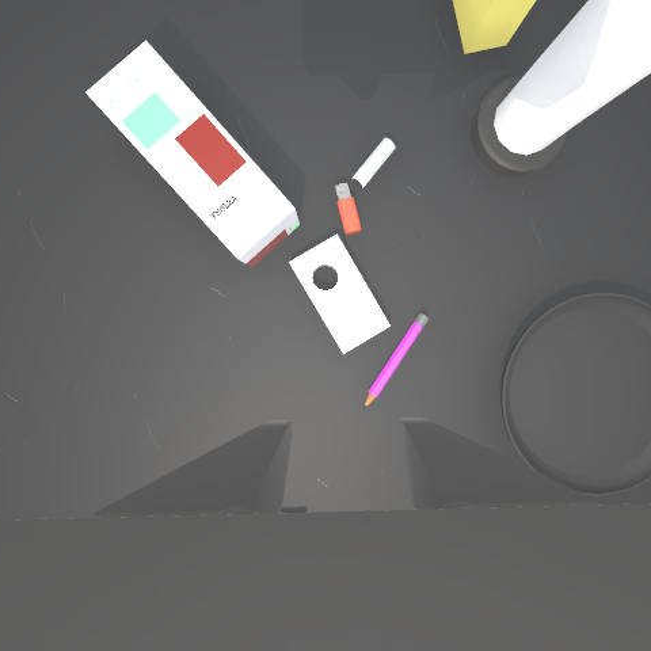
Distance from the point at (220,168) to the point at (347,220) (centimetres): 11.8 cm
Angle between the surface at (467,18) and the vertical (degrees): 0°
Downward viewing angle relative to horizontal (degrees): 88°
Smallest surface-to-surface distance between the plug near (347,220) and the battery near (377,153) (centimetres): 0.7 cm
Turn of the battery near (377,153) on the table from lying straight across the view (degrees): 51°
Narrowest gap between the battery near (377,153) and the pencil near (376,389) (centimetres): 13.4 cm
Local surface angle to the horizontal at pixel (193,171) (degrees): 0°
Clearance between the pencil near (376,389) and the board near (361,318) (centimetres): 1.9 cm
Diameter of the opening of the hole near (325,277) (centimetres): 2.5 cm
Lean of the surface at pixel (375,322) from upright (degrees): 90°
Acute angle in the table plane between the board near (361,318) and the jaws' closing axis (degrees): 60°
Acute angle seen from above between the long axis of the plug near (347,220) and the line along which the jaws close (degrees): 76°
